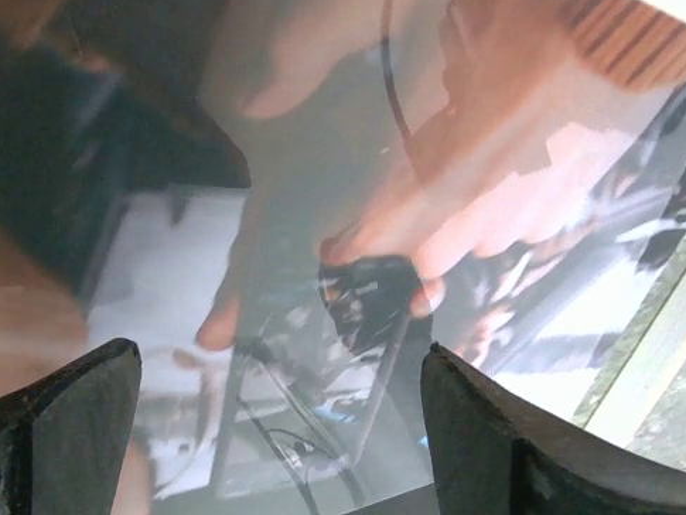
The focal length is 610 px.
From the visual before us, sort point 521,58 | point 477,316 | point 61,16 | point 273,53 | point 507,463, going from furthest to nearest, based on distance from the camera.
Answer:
point 477,316
point 521,58
point 273,53
point 61,16
point 507,463

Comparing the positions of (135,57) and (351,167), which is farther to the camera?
(351,167)

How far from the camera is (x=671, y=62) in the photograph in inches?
9.25

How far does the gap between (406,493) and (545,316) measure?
0.109m

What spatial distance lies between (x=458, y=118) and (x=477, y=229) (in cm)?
4.8

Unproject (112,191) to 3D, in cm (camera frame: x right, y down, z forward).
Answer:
(-5.6, -1.6, 14.6)

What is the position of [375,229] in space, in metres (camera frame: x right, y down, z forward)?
(0.010, -0.009, 0.200)

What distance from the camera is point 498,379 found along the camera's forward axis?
28.9 centimetres

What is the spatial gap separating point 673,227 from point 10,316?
0.284 m

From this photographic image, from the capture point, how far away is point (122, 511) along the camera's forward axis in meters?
0.203

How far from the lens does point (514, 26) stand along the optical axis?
7.37 inches

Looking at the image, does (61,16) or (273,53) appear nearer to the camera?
(61,16)

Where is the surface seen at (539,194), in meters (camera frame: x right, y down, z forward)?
(0.073, -0.023, 0.234)

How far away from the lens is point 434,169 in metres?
0.200

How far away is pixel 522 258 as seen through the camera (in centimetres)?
25.0

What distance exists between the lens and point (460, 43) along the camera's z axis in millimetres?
180

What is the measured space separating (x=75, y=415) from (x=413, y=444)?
202 mm

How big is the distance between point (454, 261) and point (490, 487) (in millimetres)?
138

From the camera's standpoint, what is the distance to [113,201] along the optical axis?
14.8cm

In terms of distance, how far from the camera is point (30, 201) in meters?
0.137

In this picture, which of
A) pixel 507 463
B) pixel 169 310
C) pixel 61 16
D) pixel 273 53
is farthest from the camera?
pixel 169 310

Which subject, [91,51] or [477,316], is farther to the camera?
[477,316]

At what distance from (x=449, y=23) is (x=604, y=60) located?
73mm
